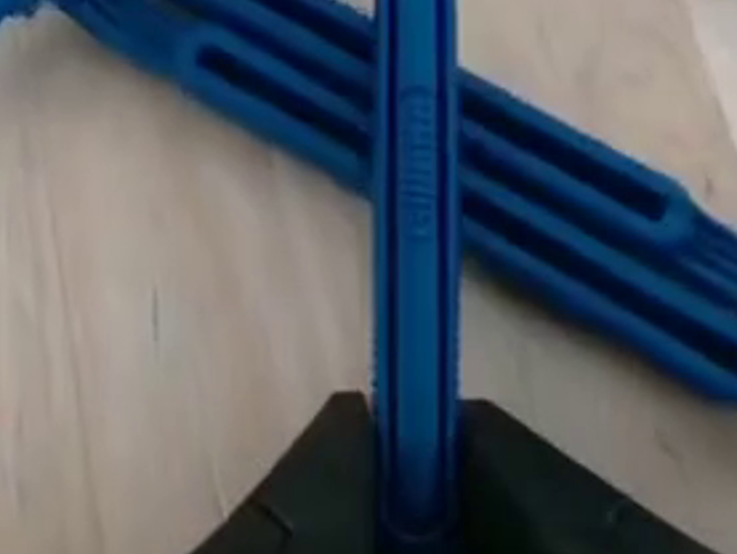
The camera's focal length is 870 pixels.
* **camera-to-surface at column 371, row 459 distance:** 0.086 m
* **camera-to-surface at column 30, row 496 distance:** 0.105 m
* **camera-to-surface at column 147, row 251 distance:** 0.112 m
